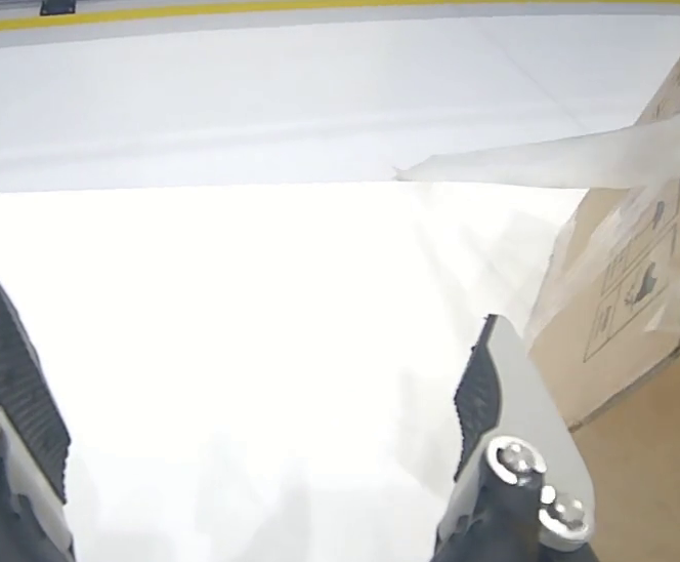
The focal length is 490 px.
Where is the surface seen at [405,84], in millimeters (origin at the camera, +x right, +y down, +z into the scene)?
(217, -673, 1766)

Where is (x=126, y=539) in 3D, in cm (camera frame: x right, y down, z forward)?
(-10.4, 12.9, 22.1)

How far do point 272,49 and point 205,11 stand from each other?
38.6cm

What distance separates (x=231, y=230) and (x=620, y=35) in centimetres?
229.7

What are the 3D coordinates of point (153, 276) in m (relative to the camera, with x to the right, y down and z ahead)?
(-0.127, -0.004, 0.321)

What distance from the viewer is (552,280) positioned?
0.352 metres

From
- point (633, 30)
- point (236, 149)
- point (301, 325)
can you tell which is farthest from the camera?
point (633, 30)

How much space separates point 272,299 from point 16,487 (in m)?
0.257

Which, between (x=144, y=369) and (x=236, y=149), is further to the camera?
(x=236, y=149)

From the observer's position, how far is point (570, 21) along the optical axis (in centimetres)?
213.7

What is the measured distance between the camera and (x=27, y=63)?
1523 mm

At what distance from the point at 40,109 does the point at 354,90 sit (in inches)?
40.90

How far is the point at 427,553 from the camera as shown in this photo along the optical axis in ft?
0.816

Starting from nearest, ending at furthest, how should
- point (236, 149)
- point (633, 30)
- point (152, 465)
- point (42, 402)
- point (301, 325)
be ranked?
point (42, 402), point (152, 465), point (301, 325), point (236, 149), point (633, 30)

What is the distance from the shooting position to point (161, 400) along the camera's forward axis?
0.270 metres

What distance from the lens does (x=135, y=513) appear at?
230 millimetres

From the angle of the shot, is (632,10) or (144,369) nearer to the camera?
(144,369)

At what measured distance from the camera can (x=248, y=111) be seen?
61.69 inches

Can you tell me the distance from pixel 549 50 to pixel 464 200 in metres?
1.831

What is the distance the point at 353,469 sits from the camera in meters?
0.268

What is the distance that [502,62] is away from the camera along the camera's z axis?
1.880 m

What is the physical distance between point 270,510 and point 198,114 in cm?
147.7

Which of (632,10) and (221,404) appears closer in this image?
(221,404)
